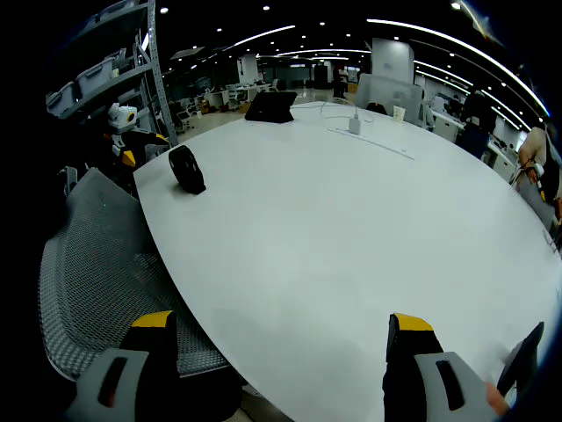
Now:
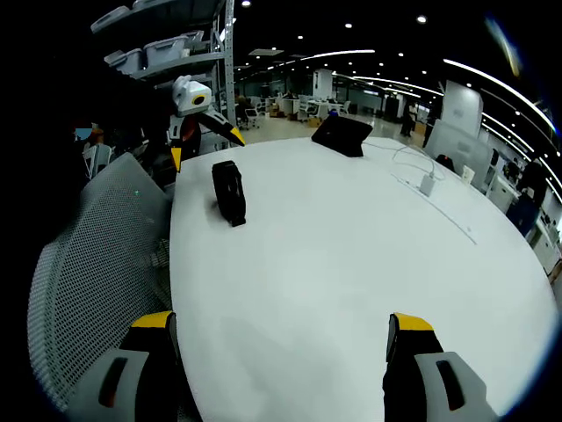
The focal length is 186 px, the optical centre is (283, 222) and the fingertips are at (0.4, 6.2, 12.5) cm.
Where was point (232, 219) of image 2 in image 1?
[193, 191]
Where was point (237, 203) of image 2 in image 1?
[195, 177]
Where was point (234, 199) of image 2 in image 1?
[192, 173]
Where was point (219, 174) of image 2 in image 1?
[176, 156]
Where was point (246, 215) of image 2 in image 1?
[205, 183]
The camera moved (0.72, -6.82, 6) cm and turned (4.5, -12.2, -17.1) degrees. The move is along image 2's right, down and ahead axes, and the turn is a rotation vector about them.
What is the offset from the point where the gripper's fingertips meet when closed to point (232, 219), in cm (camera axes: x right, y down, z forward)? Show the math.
Match in image 1: (193, 191)
Lens distortion: too large to triangulate
Depth ≈ 29.4 cm
Right of the camera ≈ -8.2 cm
Down from the camera ≈ -0.6 cm
From the fingertips = (right, down, depth) - fingertips = (-8.2, -0.6, 29.4) - (0.4, 6.2, 12.5) = (-8.6, -6.8, 16.9) cm
Would closing now pinch that exact spot? no
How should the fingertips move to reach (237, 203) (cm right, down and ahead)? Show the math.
Match in image 1: (195, 177)
Lens distortion: too large to triangulate
Depth ≈ 29.4 cm
Right of the camera ≈ -7.4 cm
Down from the camera ≈ -3.1 cm
From the fingertips = (right, down, depth) - fingertips = (-7.4, -3.1, 29.4) - (0.4, 6.2, 12.5) = (-7.8, -9.3, 16.9) cm
Would closing now pinch that exact spot? no
